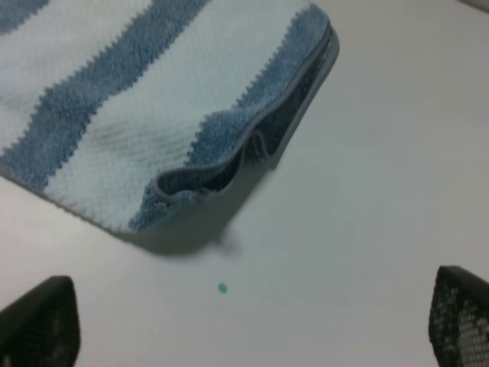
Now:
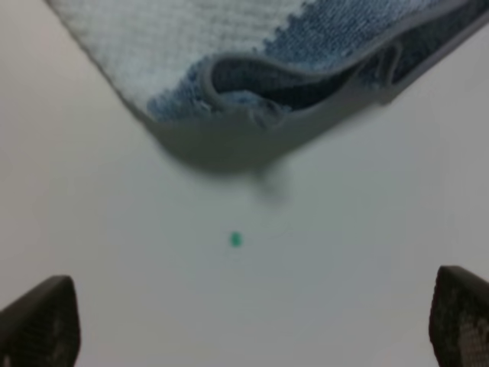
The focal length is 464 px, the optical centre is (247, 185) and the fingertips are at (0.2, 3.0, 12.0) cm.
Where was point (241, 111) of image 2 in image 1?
[184, 199]
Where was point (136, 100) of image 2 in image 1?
[121, 227]
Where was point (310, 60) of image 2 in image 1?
[214, 160]
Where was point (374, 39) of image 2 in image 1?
[242, 134]
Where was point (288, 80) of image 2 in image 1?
[205, 175]
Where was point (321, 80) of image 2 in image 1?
[225, 168]
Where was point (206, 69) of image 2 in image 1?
[154, 184]
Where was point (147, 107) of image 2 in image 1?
[129, 226]
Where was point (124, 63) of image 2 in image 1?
[106, 210]
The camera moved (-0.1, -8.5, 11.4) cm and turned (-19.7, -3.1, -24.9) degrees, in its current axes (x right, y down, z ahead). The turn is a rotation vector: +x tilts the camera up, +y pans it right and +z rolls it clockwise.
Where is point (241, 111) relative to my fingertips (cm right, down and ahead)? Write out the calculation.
Match in image 1: (184, 199)
Lens distortion: small
Without the rotation = (184, 199) rotated by (19.7, 3.1, 24.9) degrees = (242, 15)
Disparity in y = 15 - 111 = -96 px
Pixels from centre = 15 - 185 = -170 px
Depth = (focal length * move down - pixels from centre * move ahead) / disparity = (464 * (-8.5) - (-170) * 11.4) / (-96) = (-3944 - (-1938)) / (-96) = -2006 / (-96) = 20.9 cm
Right of the camera = (x - centre x) * depth / focal length = (241 - 247) * 20.9 / 464 = -0.3 cm
Down from the camera = (y - centre y) * depth / focal length = (111 - 185) * 20.9 / 464 = -3.3 cm
Offset = (right, down, depth) - fingertips = (-0.3, -3.3, 20.9) - (0.2, 3.0, 12.0) = (-0.5, -6.3, 8.9) cm
Is that point where the fingertips would close? no
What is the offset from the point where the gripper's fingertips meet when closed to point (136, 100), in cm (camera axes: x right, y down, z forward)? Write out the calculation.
Match in image 1: (121, 227)
Lens distortion: small
Without the rotation = (121, 227) rotated by (19.7, 3.1, 24.9) degrees = (171, 16)
Disparity in y = 16 - 100 = -84 px
Pixels from centre = 16 - 185 = -169 px
Depth = (focal length * move down - pixels from centre * move ahead) / disparity = (464 * (-8.5) - (-169) * 11.4) / (-84) = (-3944 - (-1926.6)) / (-84) = -2017.4 / (-84) = 24.0 cm
Right of the camera = (x - centre x) * depth / focal length = (136 - 247) * 24.0 / 464 = -5.7 cm
Down from the camera = (y - centre y) * depth / focal length = (100 - 185) * 24.0 / 464 = -4.4 cm
Offset = (right, down, depth) - fingertips = (-5.7, -4.4, 24.0) - (0.2, 3.0, 12.0) = (-5.9, -7.4, 12.0) cm
Is that point where the fingertips would close? no
